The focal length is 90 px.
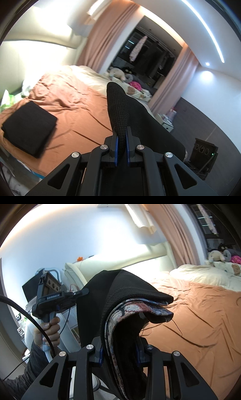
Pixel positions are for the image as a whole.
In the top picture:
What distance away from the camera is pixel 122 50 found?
2.364 m

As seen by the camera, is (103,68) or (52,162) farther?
(103,68)

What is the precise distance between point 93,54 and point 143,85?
1.323 metres

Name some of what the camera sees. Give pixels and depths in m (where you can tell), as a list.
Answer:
- black knit pants (120, 108): 0.117 m
- orange-sheeted bed (78, 114): 0.665 m
- folded black garment (28, 128)

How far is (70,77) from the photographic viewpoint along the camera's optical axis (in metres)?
0.825

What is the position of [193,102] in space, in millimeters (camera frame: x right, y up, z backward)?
(1703, 37, -1687)

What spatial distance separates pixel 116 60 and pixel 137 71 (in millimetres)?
799

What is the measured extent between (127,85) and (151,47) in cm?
112.2

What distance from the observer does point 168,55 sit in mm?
2040

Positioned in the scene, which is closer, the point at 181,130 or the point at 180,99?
the point at 181,130

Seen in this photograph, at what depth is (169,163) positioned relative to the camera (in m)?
0.052

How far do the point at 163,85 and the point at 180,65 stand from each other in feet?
2.102

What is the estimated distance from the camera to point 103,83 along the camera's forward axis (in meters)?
1.346

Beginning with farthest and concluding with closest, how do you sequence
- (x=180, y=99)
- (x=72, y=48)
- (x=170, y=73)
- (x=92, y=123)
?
1. (x=180, y=99)
2. (x=170, y=73)
3. (x=72, y=48)
4. (x=92, y=123)

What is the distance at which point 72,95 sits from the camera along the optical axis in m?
0.726

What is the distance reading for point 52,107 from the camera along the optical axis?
20.01 inches

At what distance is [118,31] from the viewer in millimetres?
1334

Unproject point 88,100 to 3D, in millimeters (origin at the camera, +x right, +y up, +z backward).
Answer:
(-317, 35, -878)
